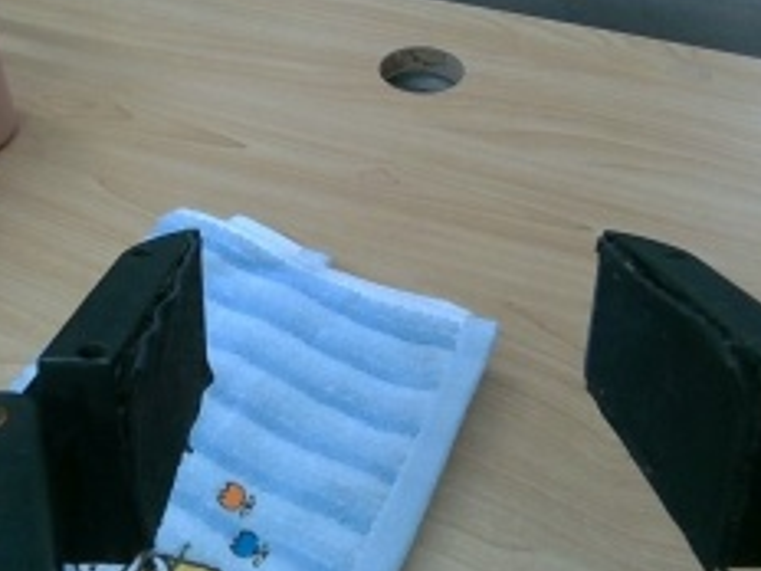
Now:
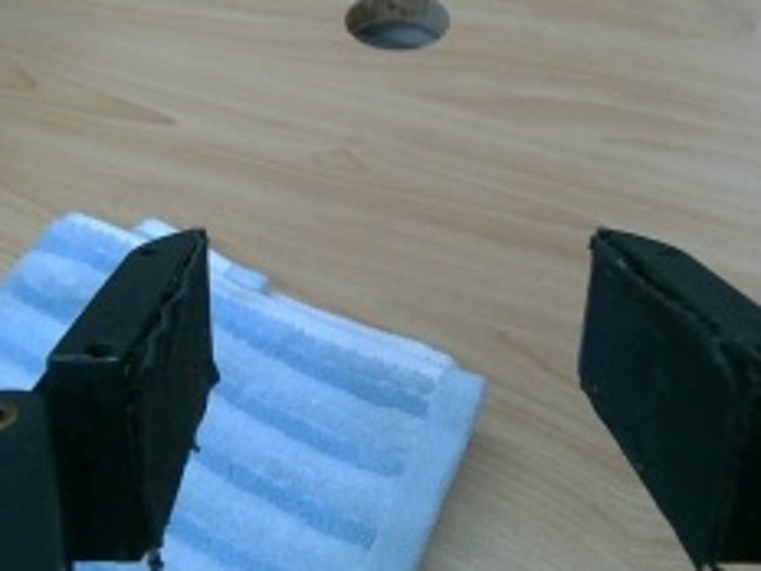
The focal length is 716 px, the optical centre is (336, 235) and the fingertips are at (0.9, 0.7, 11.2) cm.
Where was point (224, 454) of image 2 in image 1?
[304, 379]
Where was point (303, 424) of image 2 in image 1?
[362, 359]
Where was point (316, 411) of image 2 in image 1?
[371, 350]
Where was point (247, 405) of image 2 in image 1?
[321, 345]
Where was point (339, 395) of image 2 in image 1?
[388, 339]
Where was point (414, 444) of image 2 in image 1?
[446, 369]
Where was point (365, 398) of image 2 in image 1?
[408, 340]
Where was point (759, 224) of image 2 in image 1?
[709, 227]
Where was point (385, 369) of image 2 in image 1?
[423, 319]
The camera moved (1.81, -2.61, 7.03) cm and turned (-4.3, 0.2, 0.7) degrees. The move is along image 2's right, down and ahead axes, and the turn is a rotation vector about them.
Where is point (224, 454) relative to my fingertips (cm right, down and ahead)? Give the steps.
Match in image 1: (304, 379)
Lens distortion: small
Corrected for the turn = (304, 379) rotated by (4.3, -0.2, -0.7) degrees = (303, 324)
Shift in y = 324 − 454 = -130 px
Pixels from centre = 324 − 235 = 89 px
Depth = (focal length × move down − pixels from centre × move ahead) ÷ shift = (716 × (-2.61) − 89 × 7.03) ÷ (-130) = (-1868.76 − 625.67) ÷ (-130) = -2494.43 ÷ (-130) = 19.2 cm
Right of the camera = (x − centre x) × depth ÷ focal length = (224 − 336) × 19.2 ÷ 716 = -3.0 cm
Down from the camera = (y − centre y) × depth ÷ focal length = (454 − 235) × 19.2 ÷ 716 = 5.9 cm
Offset = (right, down, depth) − fingertips = (-3.0, 5.9, 19.2) − (0.9, 0.7, 11.2) = (-3.9, 5.2, 8.0) cm
Between the fingers? no
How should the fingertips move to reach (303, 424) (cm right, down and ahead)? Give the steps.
Match in image 1: (362, 359)
Lens distortion: small
Corrected for the turn = (362, 359) rotated by (4.3, -0.2, -0.7) degrees = (360, 304)
Shift in y = 304 − 424 = -120 px
Pixels from centre = 304 − 235 = 69 px
Depth = (focal length × move down − pixels from centre × move ahead) ÷ shift = (716 × (-2.61) − 69 × 7.03) ÷ (-120) = (-1868.76 − 485.07) ÷ (-120) = -2353.83 ÷ (-120) = 19.6 cm
Right of the camera = (x − centre x) × depth ÷ focal length = (303 − 336) × 19.6 ÷ 716 = -0.9 cm
Down from the camera = (y − centre y) × depth ÷ focal length = (424 − 235) × 19.6 ÷ 716 = 5.2 cm
Offset = (right, down, depth) − fingertips = (-0.9, 5.2, 19.6) − (0.9, 0.7, 11.2) = (-1.8, 4.5, 8.4) cm
Between the fingers? no
